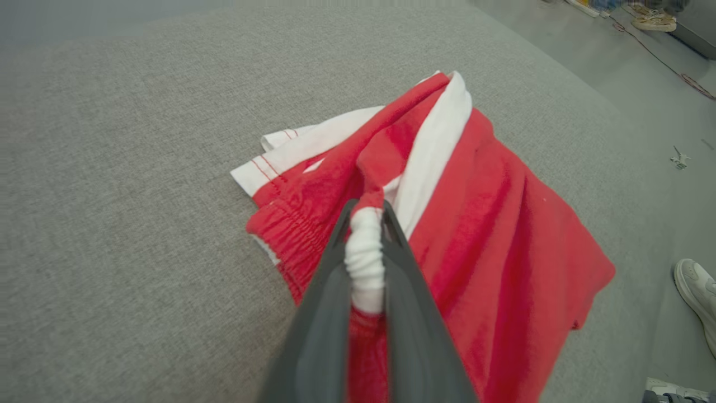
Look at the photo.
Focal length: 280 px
### 30 centimeters — is the point at (153, 137) closer than that to the camera? Return a boolean.
true

### Which is nearer to us in this shot, the point at (560, 131) or the point at (131, 184)?
the point at (131, 184)

### If you measured straight from the point at (84, 305) to the garment @ (475, 212) with a ruler, what would you get in centimeters?
15.9 centimeters

### Which object lies further away from the lens, the point at (84, 305) or the garment @ (475, 212)?
the garment @ (475, 212)

### Pick the farther one: the point at (203, 245) or the point at (273, 100).
the point at (273, 100)

### What's the z-distance of the point at (542, 242) from the camera in centimeters?
12.3 centimeters

